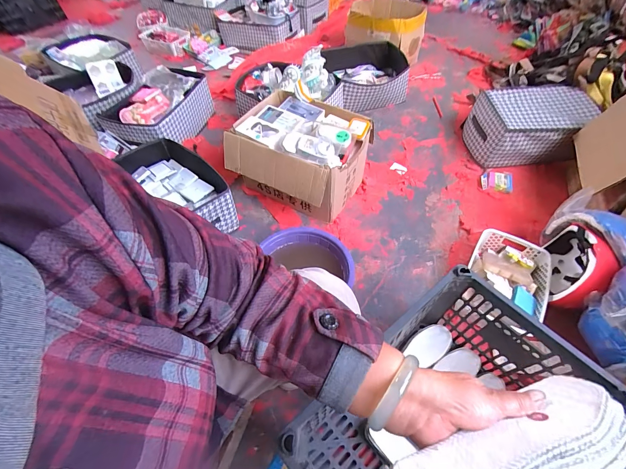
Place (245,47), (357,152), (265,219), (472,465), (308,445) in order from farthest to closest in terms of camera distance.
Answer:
(245,47), (265,219), (357,152), (308,445), (472,465)

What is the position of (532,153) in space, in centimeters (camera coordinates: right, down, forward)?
(86.7, -32.0, 117.1)

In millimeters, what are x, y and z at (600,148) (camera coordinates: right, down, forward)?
(927, -277, 958)

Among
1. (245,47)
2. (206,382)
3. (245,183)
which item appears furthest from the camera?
(245,47)

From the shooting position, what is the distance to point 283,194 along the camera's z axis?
3.529 ft

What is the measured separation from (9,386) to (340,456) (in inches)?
27.34

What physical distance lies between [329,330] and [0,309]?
22.3cm

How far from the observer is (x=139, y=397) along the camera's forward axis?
0.198m

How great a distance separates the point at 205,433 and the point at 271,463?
0.515 metres

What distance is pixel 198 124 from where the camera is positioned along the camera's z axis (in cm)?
143.5

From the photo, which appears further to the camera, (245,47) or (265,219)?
(245,47)

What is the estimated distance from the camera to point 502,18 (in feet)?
6.809

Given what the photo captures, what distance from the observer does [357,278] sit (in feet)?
2.977

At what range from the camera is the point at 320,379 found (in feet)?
0.902

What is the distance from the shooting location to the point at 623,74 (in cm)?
115.7

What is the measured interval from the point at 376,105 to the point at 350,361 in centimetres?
146.9

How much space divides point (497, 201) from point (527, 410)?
1.027 meters

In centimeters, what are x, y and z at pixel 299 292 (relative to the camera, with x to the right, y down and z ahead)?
(-1.4, 6.1, 30.9)

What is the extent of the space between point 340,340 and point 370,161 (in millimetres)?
1108

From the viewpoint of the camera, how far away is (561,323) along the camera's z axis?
0.765 metres

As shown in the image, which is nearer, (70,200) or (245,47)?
(70,200)

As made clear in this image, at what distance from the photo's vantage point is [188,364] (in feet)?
0.847

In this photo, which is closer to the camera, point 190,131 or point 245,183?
point 245,183
